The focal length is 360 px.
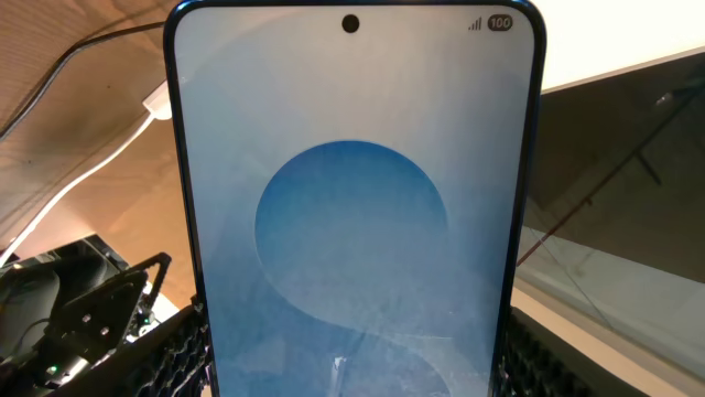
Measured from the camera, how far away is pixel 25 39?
0.848ft

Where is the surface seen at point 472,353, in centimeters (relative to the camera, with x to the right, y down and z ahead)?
(2.9, 3.9, 8.9)

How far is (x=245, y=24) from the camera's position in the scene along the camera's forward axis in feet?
0.228

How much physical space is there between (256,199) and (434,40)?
50 millimetres

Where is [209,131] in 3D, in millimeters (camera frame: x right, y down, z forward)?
(-31, -14, 76)

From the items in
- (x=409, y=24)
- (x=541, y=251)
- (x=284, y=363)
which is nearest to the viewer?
(x=409, y=24)

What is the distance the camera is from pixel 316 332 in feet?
0.292

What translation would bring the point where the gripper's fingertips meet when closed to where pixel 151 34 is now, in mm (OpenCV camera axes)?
(-212, -205, 275)

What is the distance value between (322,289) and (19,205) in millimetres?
557

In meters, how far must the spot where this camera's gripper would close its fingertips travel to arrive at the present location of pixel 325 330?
0.009

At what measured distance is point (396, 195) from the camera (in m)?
0.078

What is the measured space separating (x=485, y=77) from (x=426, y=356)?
2.64 inches

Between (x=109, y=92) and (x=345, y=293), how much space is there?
438mm

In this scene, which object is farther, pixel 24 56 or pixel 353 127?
pixel 24 56

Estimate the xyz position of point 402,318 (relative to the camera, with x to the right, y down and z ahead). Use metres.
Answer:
(0.012, 0.029, 0.087)

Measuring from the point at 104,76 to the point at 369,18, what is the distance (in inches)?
16.09

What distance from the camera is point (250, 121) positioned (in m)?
0.075

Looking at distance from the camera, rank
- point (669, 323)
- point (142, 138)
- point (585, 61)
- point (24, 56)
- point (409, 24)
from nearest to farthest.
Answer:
point (409, 24), point (24, 56), point (585, 61), point (142, 138), point (669, 323)

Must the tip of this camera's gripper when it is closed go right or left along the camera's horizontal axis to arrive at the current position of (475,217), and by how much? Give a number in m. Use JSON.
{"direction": "right", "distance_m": 0.028}

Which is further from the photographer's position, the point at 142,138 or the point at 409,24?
the point at 142,138

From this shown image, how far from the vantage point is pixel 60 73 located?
31.3cm

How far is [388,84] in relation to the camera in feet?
0.236

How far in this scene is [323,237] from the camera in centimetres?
8.2

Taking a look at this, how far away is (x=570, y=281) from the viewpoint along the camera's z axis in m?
2.558

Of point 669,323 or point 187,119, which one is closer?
point 187,119

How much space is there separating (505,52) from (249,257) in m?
0.070

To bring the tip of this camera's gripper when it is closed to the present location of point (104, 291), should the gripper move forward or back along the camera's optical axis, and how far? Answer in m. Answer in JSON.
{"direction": "forward", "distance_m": 0.269}
